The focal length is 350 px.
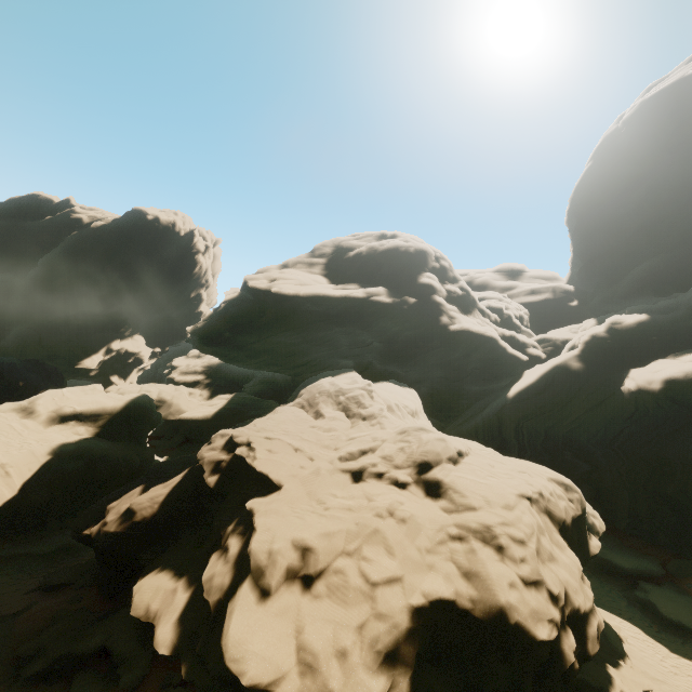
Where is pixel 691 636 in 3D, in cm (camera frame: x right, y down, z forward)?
(1613, 1356, 1616)

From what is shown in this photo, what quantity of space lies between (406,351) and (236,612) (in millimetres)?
27044

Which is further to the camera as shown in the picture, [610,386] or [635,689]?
[610,386]

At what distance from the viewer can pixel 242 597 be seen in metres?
8.22

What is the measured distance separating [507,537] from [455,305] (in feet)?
96.1

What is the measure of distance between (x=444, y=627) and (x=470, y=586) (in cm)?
117

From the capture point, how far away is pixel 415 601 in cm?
844

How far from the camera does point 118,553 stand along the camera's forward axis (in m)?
11.9

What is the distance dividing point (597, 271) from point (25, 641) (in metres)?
70.0

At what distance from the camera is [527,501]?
1184cm

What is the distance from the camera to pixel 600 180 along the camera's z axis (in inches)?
2170

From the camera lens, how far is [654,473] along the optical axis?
21844 millimetres

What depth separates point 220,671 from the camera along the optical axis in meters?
7.11

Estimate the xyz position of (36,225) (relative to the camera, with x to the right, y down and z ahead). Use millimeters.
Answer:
(-47843, -18620, 53438)

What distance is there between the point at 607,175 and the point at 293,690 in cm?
7152

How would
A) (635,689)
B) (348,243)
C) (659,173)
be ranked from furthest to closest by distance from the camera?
(659,173) > (348,243) > (635,689)

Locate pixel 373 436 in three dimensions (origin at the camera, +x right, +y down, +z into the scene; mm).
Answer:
(1170, 3830, 14680)

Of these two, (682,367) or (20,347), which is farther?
(20,347)

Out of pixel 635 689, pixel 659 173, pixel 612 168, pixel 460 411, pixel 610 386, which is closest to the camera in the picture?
pixel 635 689

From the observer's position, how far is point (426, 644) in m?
8.05

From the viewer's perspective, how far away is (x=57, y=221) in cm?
5325

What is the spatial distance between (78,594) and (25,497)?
8.66 meters

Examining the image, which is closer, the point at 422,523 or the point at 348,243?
the point at 422,523
